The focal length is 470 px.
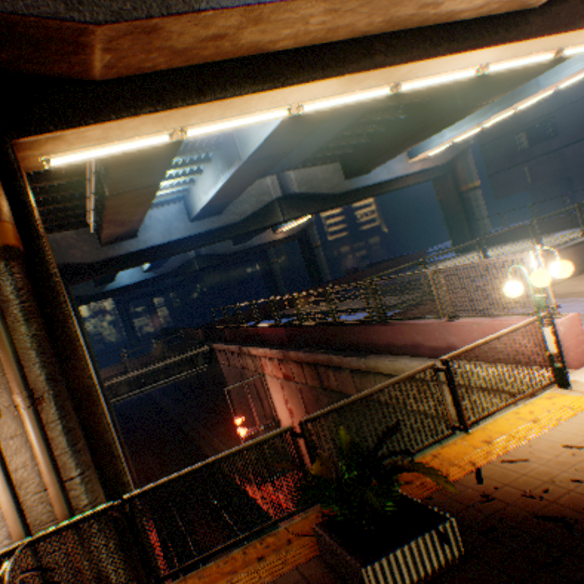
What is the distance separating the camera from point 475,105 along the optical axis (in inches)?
932

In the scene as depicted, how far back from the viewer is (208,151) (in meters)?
20.1

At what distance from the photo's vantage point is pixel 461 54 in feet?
33.3

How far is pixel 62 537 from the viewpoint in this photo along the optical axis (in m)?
5.75

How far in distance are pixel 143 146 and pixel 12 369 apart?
4994 mm

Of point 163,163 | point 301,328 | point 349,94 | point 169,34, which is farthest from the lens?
point 301,328

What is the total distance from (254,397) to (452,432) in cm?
1931

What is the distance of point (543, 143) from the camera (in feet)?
143

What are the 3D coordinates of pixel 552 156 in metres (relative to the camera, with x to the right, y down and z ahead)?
(21.71, -11.40, 43.64)

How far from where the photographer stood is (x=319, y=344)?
1701cm

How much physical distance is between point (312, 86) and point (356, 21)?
47.8 inches

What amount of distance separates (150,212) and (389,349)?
62.4ft

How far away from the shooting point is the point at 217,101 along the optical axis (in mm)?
7934

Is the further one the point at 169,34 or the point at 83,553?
the point at 169,34

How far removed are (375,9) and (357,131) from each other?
19.6 m

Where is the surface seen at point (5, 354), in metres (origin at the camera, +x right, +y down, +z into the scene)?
(-3.48, 0.76, 5.34)

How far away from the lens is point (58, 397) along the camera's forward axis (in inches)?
233

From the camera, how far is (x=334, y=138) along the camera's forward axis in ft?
88.4

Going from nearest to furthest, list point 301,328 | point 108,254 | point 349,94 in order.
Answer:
point 349,94 < point 301,328 < point 108,254

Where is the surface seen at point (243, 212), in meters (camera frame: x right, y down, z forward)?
(-3.20, -4.93, 29.85)

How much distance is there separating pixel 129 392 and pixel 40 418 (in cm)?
2685

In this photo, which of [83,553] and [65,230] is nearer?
[83,553]

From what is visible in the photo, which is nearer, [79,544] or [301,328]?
[79,544]
